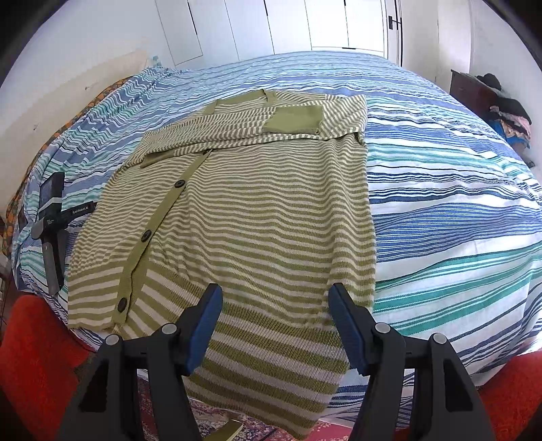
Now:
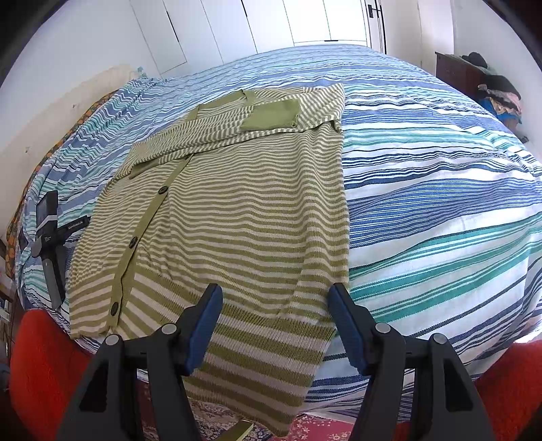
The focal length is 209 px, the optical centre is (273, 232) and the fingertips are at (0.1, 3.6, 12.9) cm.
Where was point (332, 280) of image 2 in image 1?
[359, 290]
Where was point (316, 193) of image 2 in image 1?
[344, 205]
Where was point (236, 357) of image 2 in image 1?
[261, 365]
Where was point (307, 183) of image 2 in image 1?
[335, 194]
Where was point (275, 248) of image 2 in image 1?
[302, 256]
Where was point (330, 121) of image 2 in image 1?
[354, 133]
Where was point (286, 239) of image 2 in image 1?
[313, 249]
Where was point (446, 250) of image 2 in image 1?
[460, 271]
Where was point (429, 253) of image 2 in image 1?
[446, 273]
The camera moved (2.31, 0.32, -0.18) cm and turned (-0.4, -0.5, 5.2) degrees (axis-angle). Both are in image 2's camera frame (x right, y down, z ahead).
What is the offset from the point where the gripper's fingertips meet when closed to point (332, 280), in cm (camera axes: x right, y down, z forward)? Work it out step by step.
In image 1: (359, 290)
Lens distortion: too large to triangulate
Depth by eye ≈ 12.0 cm
Right of the camera ≈ 3.5 cm
Down from the camera ≈ 2.9 cm
Offset = (right, down, depth) - fingertips = (3.5, 2.9, 12.0) - (0.1, 3.6, 12.9) = (3.4, -0.7, -0.9) cm
Between the fingers? maybe
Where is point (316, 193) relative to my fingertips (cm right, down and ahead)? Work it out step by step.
In image 1: (344, 205)
Lens distortion: too large to triangulate
Depth by eye ≈ 17.0 cm
Right of the camera ≈ 3.6 cm
Down from the camera ≈ -3.3 cm
Offset = (right, down, depth) - fingertips = (3.6, -3.3, 17.0) - (0.1, 3.6, 12.9) = (3.5, -6.9, 4.1) cm
Between the fingers? no
